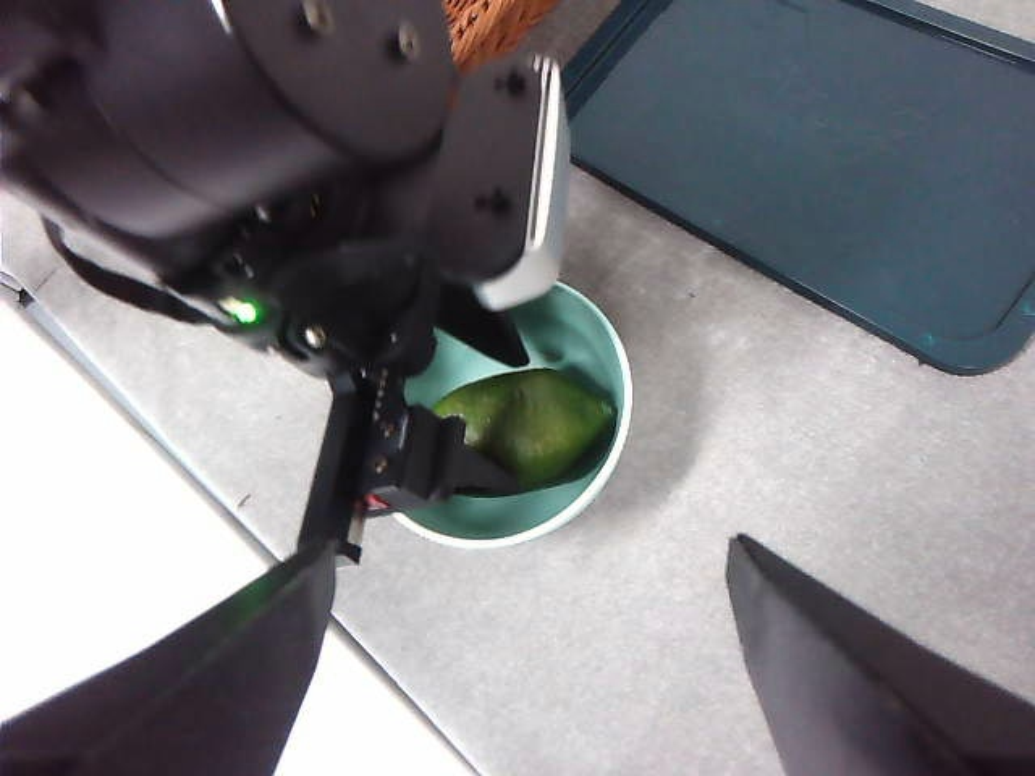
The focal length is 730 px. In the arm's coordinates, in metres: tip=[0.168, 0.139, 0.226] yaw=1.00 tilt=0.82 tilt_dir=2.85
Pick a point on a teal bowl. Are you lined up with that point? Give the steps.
Teal bowl: at (612, 366)
Spot straight below the gripper: (667, 648)
Gap right in the picture ≈ -0.010 m
Gap up in the picture ≈ 0.108 m
Picture right, in the arm's axes = (cos(yaw), sin(yaw)) = (cos(1.00), sin(1.00)) = (0.540, 0.841)
Picture up, in the arm's axes = (-sin(yaw), cos(yaw)) = (-0.841, 0.540)
Move = gap right × picture right + gap up × picture up = -0.010 × (0.540, 0.841) + 0.108 × (-0.841, 0.540) = (-0.096, 0.050) m
New position = tip + move = (0.168, 0.139) + (-0.096, 0.050) = (0.072, 0.189) m
Distance to move = √((-0.096)² + 0.050²) = 0.108 m
Lined up (within 0.02 m)? 0.108 ≥ 0.02, so no
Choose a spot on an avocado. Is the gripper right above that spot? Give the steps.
Avocado: at (524, 424)
Spot straight below the gripper: (667, 648)
Gap right in the picture ≈ -0.046 m
Gap up in the picture ≈ 0.082 m
Picture right, in the arm's axes = (cos(yaw), sin(yaw)) = (cos(1.00), sin(1.00)) = (0.540, 0.841)
Picture up, in the arm's axes = (-sin(yaw), cos(yaw)) = (-0.841, 0.540)
Move = gap right × picture right + gap up × picture up = -0.046 × (0.540, 0.841) + 0.082 × (-0.841, 0.540) = (-0.094, 0.006) m
New position = tip + move = (0.168, 0.139) + (-0.094, 0.006) = (0.074, 0.145) m
Distance to move = √((-0.094)² + 0.006²) = 0.094 m
Lined up (within 0.02 m)? 0.094 ≥ 0.02, so no
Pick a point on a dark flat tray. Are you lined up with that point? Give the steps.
Dark flat tray: at (809, 160)
Spot straight below the gripper: (667, 648)
Gap right in the picture ≈ 0.085 m
Gap up in the picture ≈ 0.225 m
Picture right, in the arm's axes = (cos(yaw), sin(yaw)) = (cos(1.00), sin(1.00)) = (0.540, 0.841)
Picture up, in the arm's axes = (-sin(yaw), cos(yaw)) = (-0.841, 0.540)
Move = gap right × picture right + gap up × picture up = 0.085 × (0.540, 0.841) + 0.225 × (-0.841, 0.540) = (-0.143, 0.193) m
New position = tip + move = (0.168, 0.139) + (-0.143, 0.193) = (0.025, 0.332) m
Distance to move = √((-0.143)² + 0.193²) = 0.240 m
Lined up (within 0.02 m)? 0.240 ≥ 0.02, so no
